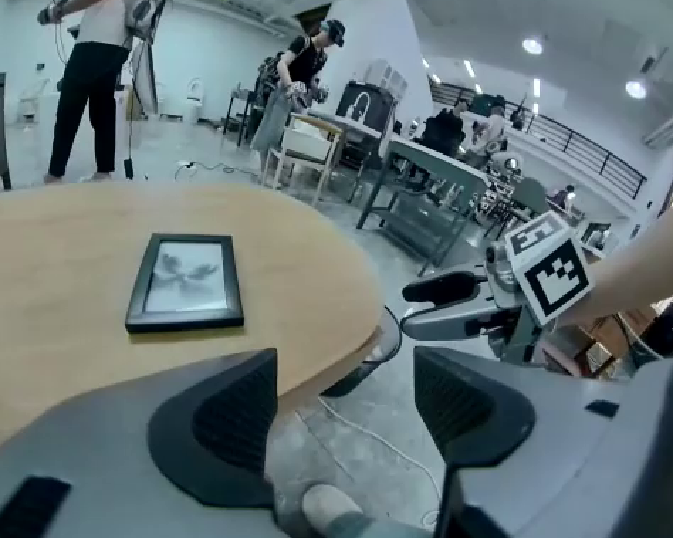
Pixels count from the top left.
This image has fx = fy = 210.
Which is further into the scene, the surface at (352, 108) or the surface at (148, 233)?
the surface at (352, 108)
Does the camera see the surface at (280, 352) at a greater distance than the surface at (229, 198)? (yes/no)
no
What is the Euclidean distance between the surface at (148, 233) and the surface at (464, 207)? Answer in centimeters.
about 142.7 cm
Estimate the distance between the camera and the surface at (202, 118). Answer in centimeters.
about 361.4 cm
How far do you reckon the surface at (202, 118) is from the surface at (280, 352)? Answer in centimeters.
about 562.7 cm
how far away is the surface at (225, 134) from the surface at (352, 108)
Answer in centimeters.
about 281.4 cm
